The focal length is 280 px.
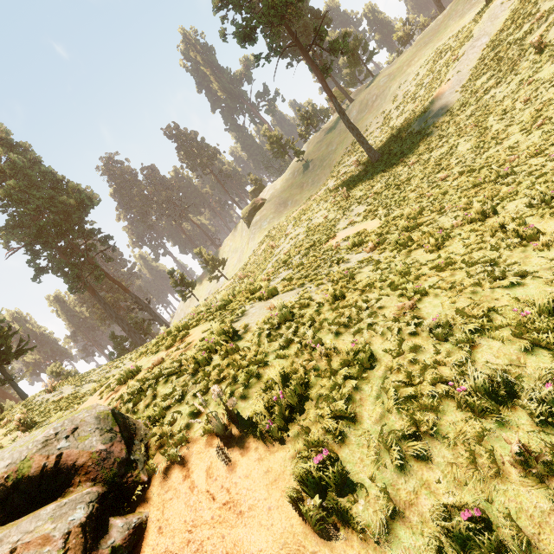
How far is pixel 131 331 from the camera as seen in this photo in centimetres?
3759

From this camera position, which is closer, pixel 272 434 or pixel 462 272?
pixel 272 434

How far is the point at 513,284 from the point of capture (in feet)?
16.2

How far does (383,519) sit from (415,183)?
14.9 meters

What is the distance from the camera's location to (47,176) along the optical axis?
120 feet

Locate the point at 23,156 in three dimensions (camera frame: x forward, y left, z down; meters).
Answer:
(35.75, 32.68, -15.58)

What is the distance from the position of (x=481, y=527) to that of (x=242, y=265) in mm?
36931

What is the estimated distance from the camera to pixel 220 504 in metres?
3.38

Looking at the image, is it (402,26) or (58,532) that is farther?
(402,26)

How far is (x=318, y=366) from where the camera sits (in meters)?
4.71

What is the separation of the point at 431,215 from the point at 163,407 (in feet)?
33.2

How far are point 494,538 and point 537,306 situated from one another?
3.05 metres

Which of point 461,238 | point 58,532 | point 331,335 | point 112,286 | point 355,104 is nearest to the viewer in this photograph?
point 58,532

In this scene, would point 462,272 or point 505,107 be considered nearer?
point 462,272

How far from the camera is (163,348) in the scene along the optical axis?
25.3ft

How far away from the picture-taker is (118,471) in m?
3.70

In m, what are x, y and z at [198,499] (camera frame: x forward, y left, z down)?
(3.49, 0.99, 2.80)

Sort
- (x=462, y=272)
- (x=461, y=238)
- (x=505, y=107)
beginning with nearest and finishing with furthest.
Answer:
(x=462, y=272), (x=461, y=238), (x=505, y=107)

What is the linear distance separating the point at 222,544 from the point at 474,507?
2643 mm

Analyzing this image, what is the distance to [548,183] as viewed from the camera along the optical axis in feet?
24.2

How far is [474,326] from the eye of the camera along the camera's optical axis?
167 inches

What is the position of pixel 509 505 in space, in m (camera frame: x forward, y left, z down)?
(2.69, -2.25, 2.22)

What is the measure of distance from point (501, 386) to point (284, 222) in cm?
3309
